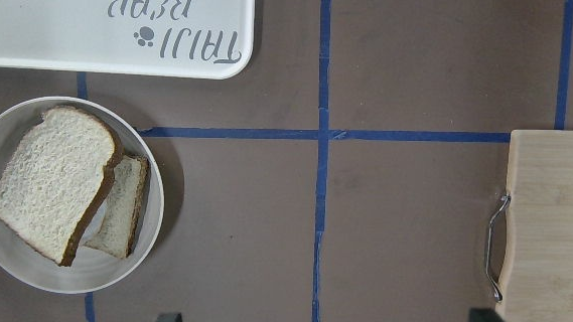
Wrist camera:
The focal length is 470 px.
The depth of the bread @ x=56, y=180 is 44.7 centimeters.
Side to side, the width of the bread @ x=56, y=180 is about 10.1 centimeters.
